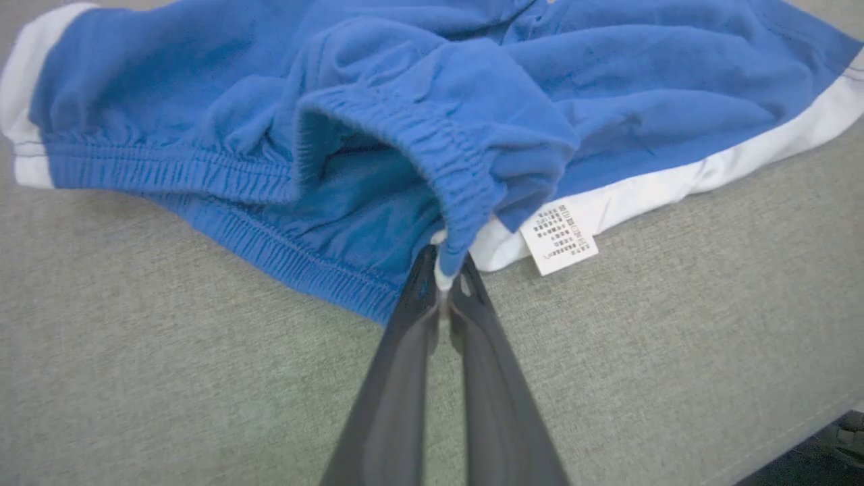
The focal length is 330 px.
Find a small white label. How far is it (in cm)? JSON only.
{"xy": [562, 245], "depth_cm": 13.4}
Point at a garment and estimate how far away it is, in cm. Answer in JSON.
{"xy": [379, 109], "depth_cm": 9.3}
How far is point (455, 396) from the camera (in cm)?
12.7
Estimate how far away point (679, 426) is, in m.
0.131
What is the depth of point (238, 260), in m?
0.141
